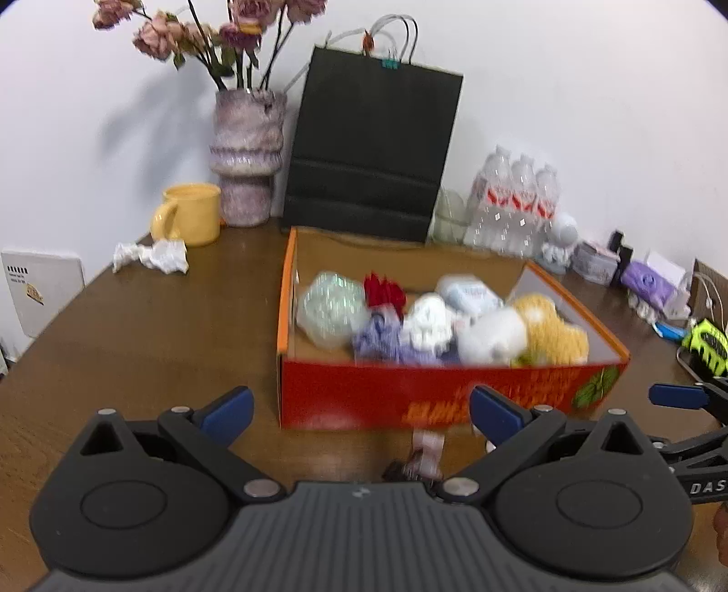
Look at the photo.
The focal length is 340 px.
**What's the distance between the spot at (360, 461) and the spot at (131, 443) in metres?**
The distance from the spot at (360, 461) to the spot at (131, 443) is 0.178 m.

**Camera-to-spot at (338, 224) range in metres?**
In this image, the depth of the spot at (338, 224) is roughly 0.565 m.

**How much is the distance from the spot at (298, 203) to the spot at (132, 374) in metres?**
The spot at (298, 203) and the spot at (132, 374) sit about 0.391 m from each other.

